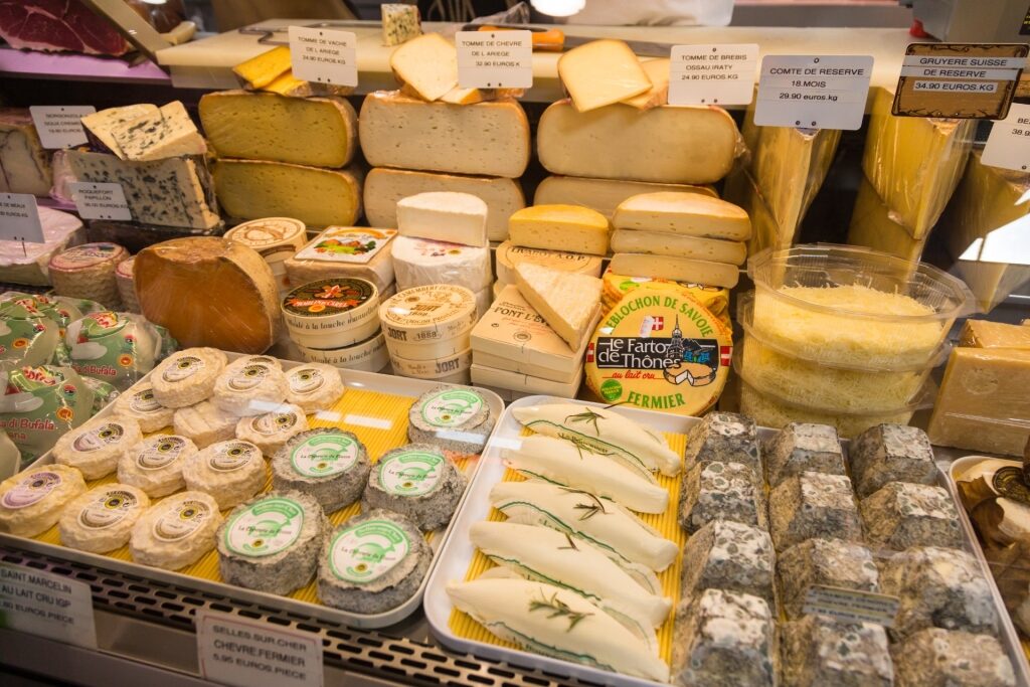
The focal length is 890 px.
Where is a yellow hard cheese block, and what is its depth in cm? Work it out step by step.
Location: (280, 128)
Edges: (201, 118), (355, 136)
Span in pixels = √((355 − 201)² + (136 − 118)²) = 155 px
Physical span ≈ 19.1 cm
Distance from the camera = focal length × physical span ÷ span in pixels = 890 × 19.1 ÷ 155 = 109.7 cm
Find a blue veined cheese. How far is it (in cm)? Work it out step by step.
Location: (155, 187)
Edges: (66, 157), (216, 208)
Span in pixels = √((216 − 66)² + (208 − 157)²) = 158 px
Physical span ≈ 18.7 cm
Distance from the camera = focal length × physical span ÷ span in pixels = 890 × 18.7 ÷ 158 = 105.3 cm
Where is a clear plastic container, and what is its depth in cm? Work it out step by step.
Location: (855, 306)
Edges: (756, 294), (971, 312)
Span in pixels = √((971 − 756)² + (312 − 294)²) = 216 px
Physical span ≈ 20.0 cm
Distance from the camera = focal length × physical span ÷ span in pixels = 890 × 20.0 ÷ 216 = 82.4 cm
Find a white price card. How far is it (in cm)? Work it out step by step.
Location: (814, 91)
Edges: (758, 96), (868, 86)
Span in pixels = √((868 − 758)² + (96 − 86)²) = 110 px
Physical span ≈ 10.1 cm
Distance from the camera = focal length × physical span ÷ span in pixels = 890 × 10.1 ÷ 110 = 81.7 cm
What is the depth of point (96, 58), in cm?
114.6
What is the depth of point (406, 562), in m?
0.703
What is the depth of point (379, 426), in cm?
89.4
